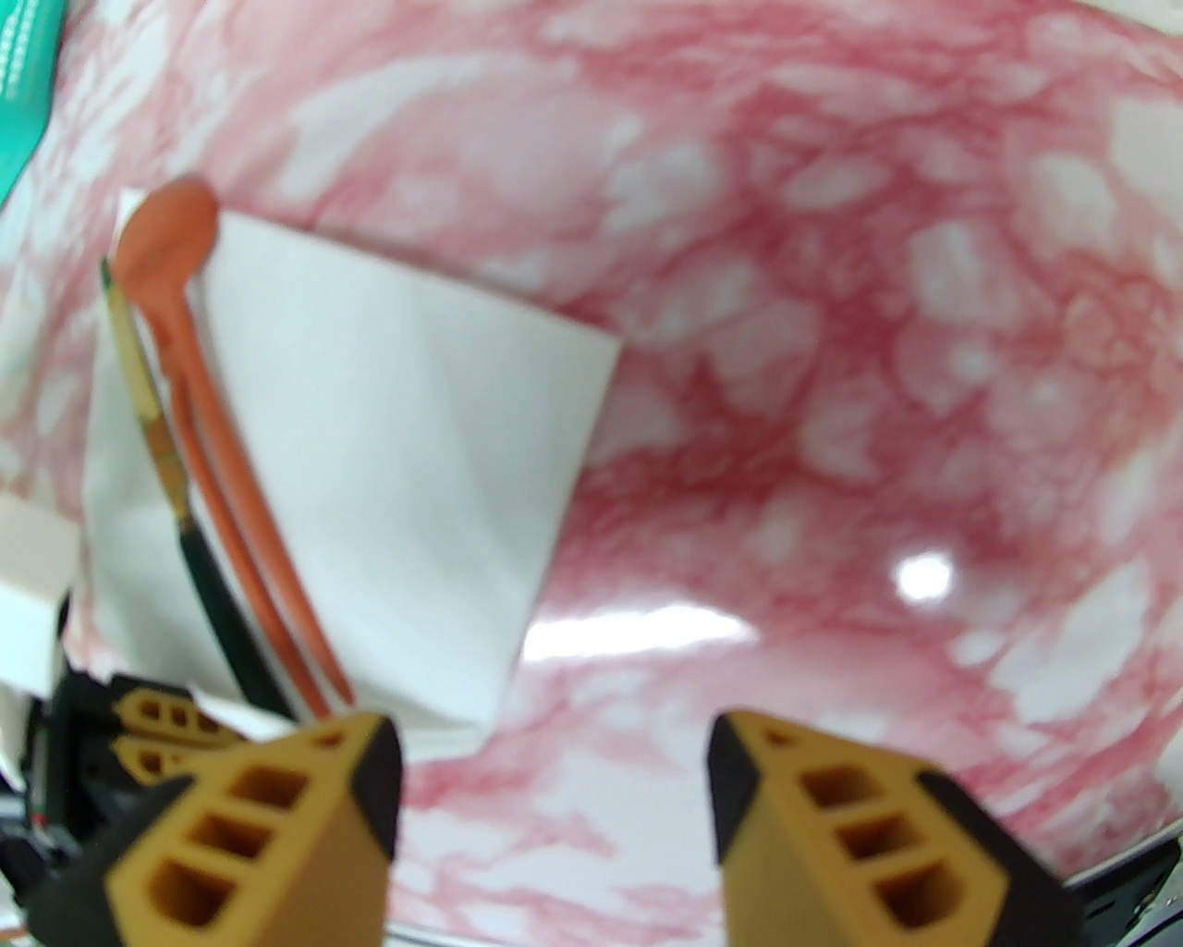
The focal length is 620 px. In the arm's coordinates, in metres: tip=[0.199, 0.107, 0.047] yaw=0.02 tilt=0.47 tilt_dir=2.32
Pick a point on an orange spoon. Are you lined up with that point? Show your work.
Orange spoon: pixel (170, 238)
Where the gripper would land: (635, 633)
Gap right in the image ≈ -0.133 m
Gap up in the image ≈ 0.104 m
Image right, in the arm's axes = (cos(yaw), sin(yaw)) = (cos(0.02), sin(0.02)) = (1.000, 0.020)
Image up, in the arm's axes = (-sin(yaw), cos(yaw)) = (-0.020, 1.000)
Move = gap right × image right + gap up × image up = -0.133 × (1.000, 0.020) + 0.104 × (-0.020, 1.000) = (-0.135, 0.101) m
New position = tip + move = (0.199, 0.107) + (-0.135, 0.101) = (0.064, 0.208) m
Distance to move = √((-0.135)² + 0.101²) = 0.169 m
Lined up (within 0.02 m)? 0.169 ≥ 0.02, so no
